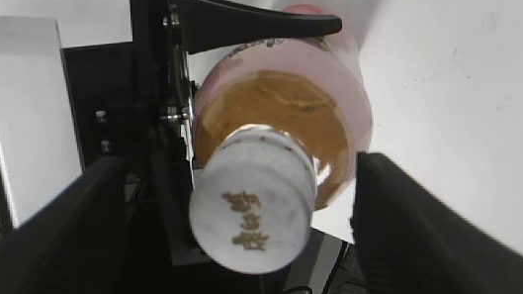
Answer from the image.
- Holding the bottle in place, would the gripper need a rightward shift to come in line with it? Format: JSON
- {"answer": true}
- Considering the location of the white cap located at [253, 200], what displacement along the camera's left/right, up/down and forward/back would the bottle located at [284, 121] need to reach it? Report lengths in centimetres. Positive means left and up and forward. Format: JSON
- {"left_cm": 0.9, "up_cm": -1.6, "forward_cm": -2.9}
